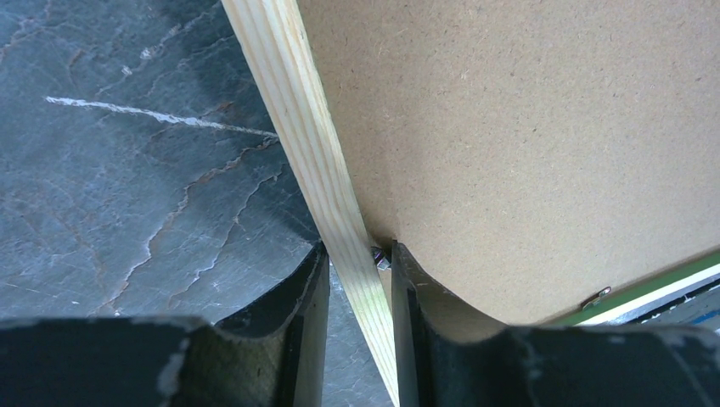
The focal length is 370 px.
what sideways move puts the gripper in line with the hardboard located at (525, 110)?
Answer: 63 mm right.
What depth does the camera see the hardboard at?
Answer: 139 mm.
